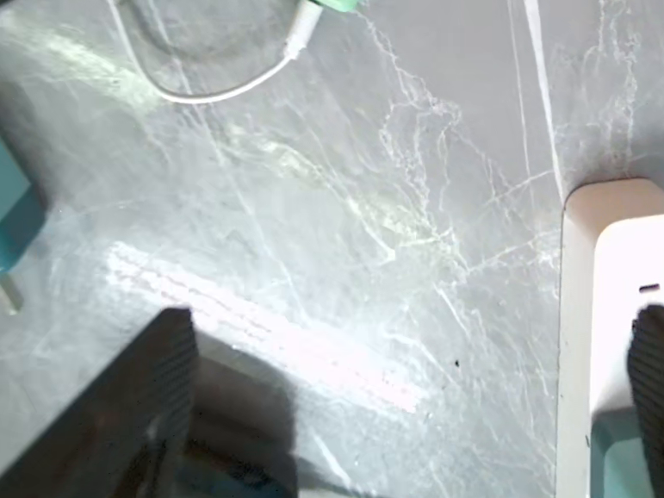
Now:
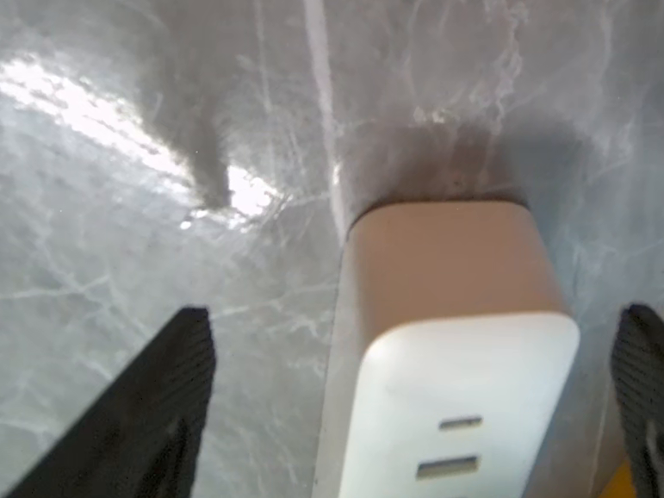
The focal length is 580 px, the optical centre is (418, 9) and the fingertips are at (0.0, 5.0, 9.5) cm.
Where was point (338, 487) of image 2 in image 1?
[588, 337]
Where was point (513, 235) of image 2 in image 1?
[651, 190]
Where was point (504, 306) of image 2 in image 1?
[658, 201]
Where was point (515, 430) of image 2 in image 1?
out of view
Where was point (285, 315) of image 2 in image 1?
[535, 252]
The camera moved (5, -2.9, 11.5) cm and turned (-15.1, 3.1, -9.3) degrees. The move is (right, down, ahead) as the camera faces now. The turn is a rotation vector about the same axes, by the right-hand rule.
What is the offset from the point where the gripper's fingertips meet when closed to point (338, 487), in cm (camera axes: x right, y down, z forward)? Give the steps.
Match in image 1: (588, 337)
Lens distortion: small
With the camera's turn undone = (588, 337) rotated by (15.1, -3.1, 9.3) degrees = (501, 173)
Shift in y = 173 - 487 = -314 px
Pixels from centre = 173 - 9 = 164 px
Depth = (focal length * move down - pixels from centre * move ahead) / shift = (580 * (-2.9) - 164 * 11.5) / (-314) = (-1682 - 1886) / (-314) = -3568 / (-314) = 11.4 cm
Right of the camera ~ -1.6 cm
Down from the camera ~ 8.8 cm
Offset = (right, down, depth) - fingertips = (-1.6, 8.8, 11.4) - (0.0, 5.0, 9.5) = (-1.6, 3.8, 1.9) cm
Between the fingers? no
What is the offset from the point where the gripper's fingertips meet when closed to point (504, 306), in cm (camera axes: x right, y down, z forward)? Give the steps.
Match in image 1: (658, 201)
Lens distortion: small
With the camera's turn undone = (658, 201) rotated by (15.1, -3.1, 9.3) degrees = (590, 71)
Shift in y = 71 - 306 = -235 px
Pixels from centre = 71 - 9 = 62 px
Depth = (focal length * move down - pixels from centre * move ahead) / shift = (580 * (-2.9) - 62 * 11.5) / (-235) = (-1682 - 713) / (-235) = -2395 / (-235) = 10.2 cm
Right of the camera ~ 1.5 cm
Down from the camera ~ 4.9 cm
Offset = (right, down, depth) - fingertips = (1.5, 4.9, 10.2) - (0.0, 5.0, 9.5) = (1.5, -0.1, 0.7) cm
Between the fingers? maybe
